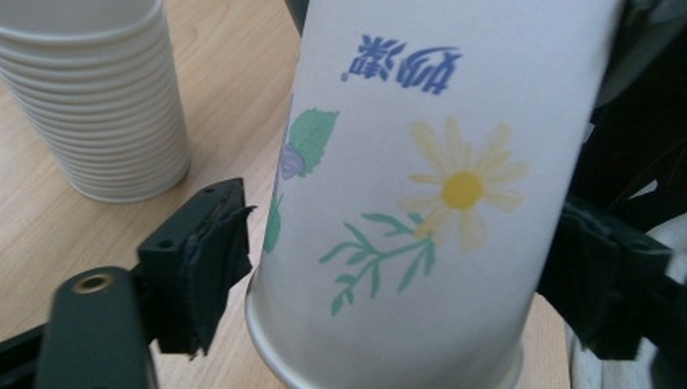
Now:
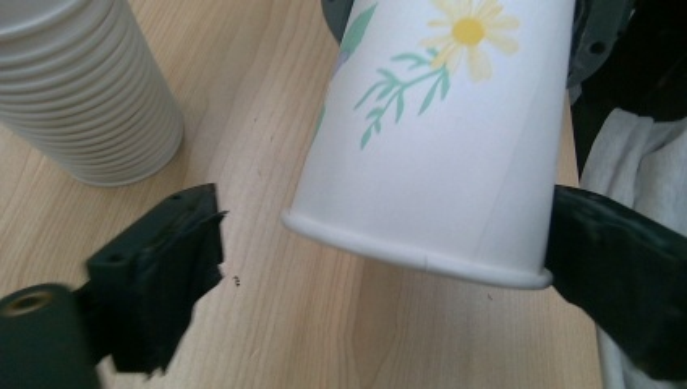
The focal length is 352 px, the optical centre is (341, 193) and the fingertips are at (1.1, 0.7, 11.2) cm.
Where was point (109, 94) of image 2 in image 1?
[133, 111]
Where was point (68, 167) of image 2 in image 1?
[70, 173]
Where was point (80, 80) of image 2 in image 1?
[110, 93]
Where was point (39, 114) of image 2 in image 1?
[62, 115]
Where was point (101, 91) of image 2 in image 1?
[126, 107]
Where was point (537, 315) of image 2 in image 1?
out of view
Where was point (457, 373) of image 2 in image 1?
out of view
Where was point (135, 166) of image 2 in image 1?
[135, 185]
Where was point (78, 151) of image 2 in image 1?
[85, 158]
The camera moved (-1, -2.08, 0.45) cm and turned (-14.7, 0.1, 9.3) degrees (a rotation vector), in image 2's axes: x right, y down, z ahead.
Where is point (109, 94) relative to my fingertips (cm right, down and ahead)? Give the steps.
Same point in image 1: (133, 111)
Lens distortion: small
With the camera's turn undone = (133, 111) rotated by (14.7, -0.1, -9.3) degrees = (95, 47)
Parallax in y = 47 - 94 = -47 px
Pixels from centre = 47 - 193 = -146 px
Depth = (focal length × move down - pixels from centre × move ahead) / parallax = (352 × (-2.08) - (-146) × 0.45) / (-47) = (-732.16 - (-65.7)) / (-47) = -666.46 / (-47) = 14.2 cm
Right of the camera = (x - centre x) × depth / focal length = (109 - 341) × 14.2 / 352 = -9.4 cm
Down from the camera = (y - centre y) × depth / focal length = (94 - 193) × 14.2 / 352 = -4.0 cm
Offset = (right, down, depth) - fingertips = (-9.4, -4.0, 14.2) - (1.1, 0.7, 11.2) = (-10.5, -4.7, 3.0) cm
Between the fingers? no
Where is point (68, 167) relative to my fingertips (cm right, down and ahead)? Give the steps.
Same point in image 1: (70, 173)
Lens distortion: small
With the camera's turn undone = (70, 173) rotated by (14.7, -0.1, -9.3) degrees = (53, 126)
Parallax in y = 126 - 167 = -41 px
Pixels from centre = 126 - 193 = -67 px
Depth = (focal length × move down - pixels from centre × move ahead) / parallax = (352 × (-2.08) - (-67) × 0.45) / (-41) = (-732.16 - (-30.15)) / (-41) = -702.01 / (-41) = 17.1 cm
Right of the camera = (x - centre x) × depth / focal length = (68 - 341) × 17.1 / 352 = -13.3 cm
Down from the camera = (y - centre y) × depth / focal length = (167 - 193) × 17.1 / 352 = -1.3 cm
Offset = (right, down, depth) - fingertips = (-13.3, -1.3, 17.1) - (1.1, 0.7, 11.2) = (-14.4, -2.0, 5.9) cm
Between the fingers? no
